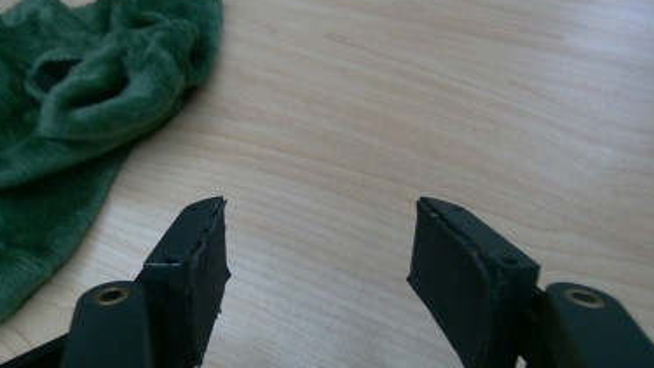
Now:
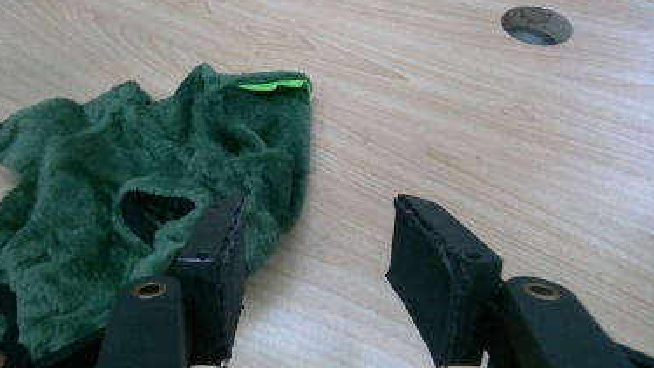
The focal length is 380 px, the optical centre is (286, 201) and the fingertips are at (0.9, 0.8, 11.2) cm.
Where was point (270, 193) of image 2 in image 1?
[171, 42]
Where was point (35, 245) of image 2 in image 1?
out of view
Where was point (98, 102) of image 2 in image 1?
[15, 8]
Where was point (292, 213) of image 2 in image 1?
[194, 67]
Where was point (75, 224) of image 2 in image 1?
out of view
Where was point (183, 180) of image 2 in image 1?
[94, 49]
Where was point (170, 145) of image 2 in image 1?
[84, 35]
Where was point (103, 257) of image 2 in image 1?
[17, 119]
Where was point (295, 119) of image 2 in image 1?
[203, 8]
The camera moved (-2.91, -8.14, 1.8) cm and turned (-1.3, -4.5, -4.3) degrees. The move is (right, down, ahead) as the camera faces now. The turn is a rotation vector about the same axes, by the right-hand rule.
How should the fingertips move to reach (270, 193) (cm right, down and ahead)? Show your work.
In image 1: (171, 42)
Lens distortion: small
Without the rotation = (171, 42) rotated by (1.3, 4.5, 4.3) degrees = (214, 28)
Parallax in y = 28 - 193 = -165 px
Pixels from centre = 28 - 201 = -173 px
Depth = (focal length * move down - pixels from centre * move ahead) / parallax = (380 * (-8.14) - (-173) * 1.8) / (-165) = (-3093.2 - (-311.4)) / (-165) = -2781.8 / (-165) = 16.9 cm
Right of the camera = (x - centre x) * depth / focal length = (270 - 286) * 16.9 / 380 = -0.7 cm
Down from the camera = (y - centre y) * depth / focal length = (193 - 201) * 16.9 / 380 = -0.4 cm
Offset = (right, down, depth) - fingertips = (-0.7, -0.4, 16.9) - (0.9, 0.8, 11.2) = (-1.6, -1.2, 5.7) cm
Between the fingers? no
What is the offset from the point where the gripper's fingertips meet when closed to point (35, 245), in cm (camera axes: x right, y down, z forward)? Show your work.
In image 1: out of view, so can't triangulate
Estimated depth ≈ 17.2 cm
Right of the camera = (x - centre x) * depth / focal length = (35 - 286) * 17.2 / 380 = -11.4 cm
Down from the camera = (y - centre y) * depth / focal length = (245 - 201) * 17.2 / 380 = 2.0 cm
Offset = (right, down, depth) - fingertips = (-11.4, 2.0, 17.2) - (0.9, 0.8, 11.2) = (-12.3, 1.2, 6.0) cm
Between the fingers? no
